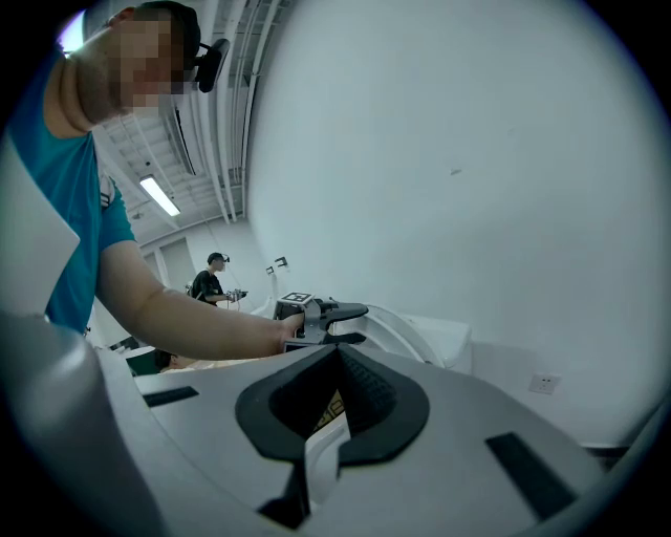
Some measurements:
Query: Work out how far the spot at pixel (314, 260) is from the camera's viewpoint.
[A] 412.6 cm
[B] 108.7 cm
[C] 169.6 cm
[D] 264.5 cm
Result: B
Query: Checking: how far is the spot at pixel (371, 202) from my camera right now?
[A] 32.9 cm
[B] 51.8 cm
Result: B
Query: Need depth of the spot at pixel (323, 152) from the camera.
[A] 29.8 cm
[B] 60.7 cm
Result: B
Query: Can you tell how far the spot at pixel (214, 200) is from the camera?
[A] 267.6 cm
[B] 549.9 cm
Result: A
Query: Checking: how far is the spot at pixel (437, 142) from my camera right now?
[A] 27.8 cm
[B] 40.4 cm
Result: A
